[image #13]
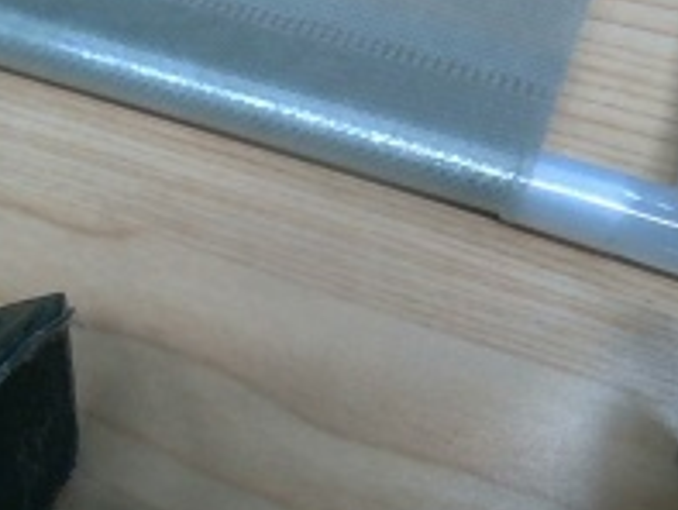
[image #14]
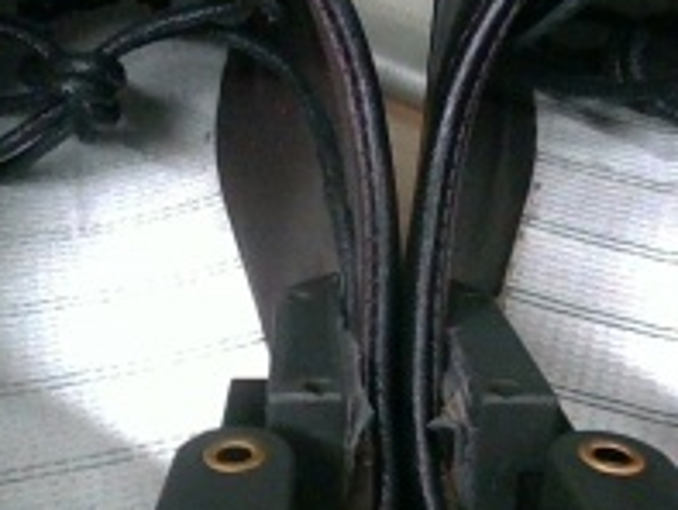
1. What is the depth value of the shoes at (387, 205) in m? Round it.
0.09 m
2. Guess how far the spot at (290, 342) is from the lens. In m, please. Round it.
0.09 m
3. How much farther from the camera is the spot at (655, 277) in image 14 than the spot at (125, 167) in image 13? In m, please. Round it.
0.06 m
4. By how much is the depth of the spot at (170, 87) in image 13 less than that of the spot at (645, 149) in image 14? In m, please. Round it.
0.06 m
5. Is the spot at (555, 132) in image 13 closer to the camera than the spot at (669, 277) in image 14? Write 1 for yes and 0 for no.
1
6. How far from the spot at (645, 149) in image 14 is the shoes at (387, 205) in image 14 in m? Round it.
0.12 m
